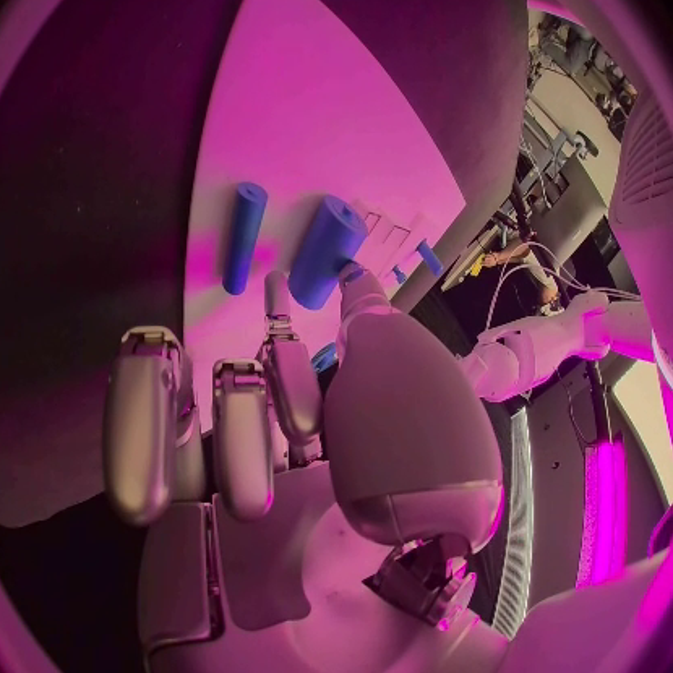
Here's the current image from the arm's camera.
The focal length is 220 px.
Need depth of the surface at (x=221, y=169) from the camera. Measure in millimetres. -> roughly 72 mm
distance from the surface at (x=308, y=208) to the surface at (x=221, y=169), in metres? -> roughly 0.060 m
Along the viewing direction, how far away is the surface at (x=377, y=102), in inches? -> roughly 3.6 in
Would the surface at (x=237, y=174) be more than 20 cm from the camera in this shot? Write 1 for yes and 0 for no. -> 0
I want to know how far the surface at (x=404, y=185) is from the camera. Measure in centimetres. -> roughly 16.6 cm
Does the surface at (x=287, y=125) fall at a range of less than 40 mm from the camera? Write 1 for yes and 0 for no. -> 0
